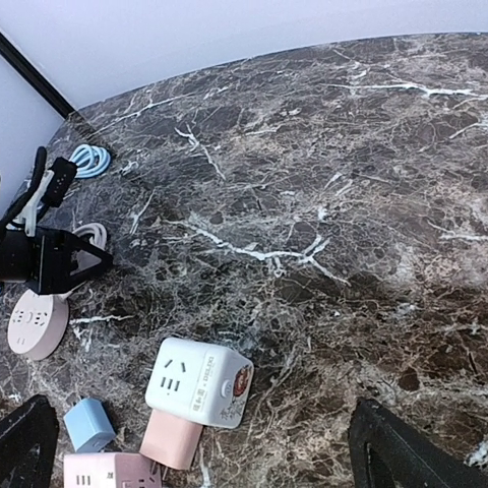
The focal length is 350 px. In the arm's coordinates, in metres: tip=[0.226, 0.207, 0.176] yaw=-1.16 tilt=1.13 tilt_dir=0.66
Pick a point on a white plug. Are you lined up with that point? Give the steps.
White plug: pixel (199, 381)
Spot straight below the gripper: (315, 438)
Error right in the image ≈ -0.062 m
Error up in the image ≈ 0.042 m
Image right, in the arm's axes = (cos(yaw), sin(yaw)) = (cos(-1.16), sin(-1.16)) = (0.399, -0.917)
Image up, in the arm's axes = (-sin(yaw), cos(yaw)) = (0.917, 0.399)
Move = error right × image right + error up × image up = -0.062 × (0.399, -0.917) + 0.042 × (0.917, 0.399) = (0.014, 0.074) m
Goal = tip + move = (0.226, 0.207) + (0.014, 0.074) = (0.240, 0.281) m
Length of the move = √(0.014² + 0.074²) = 0.075 m
Lined up (within 0.02 m)? 0.075 ≥ 0.02, so no
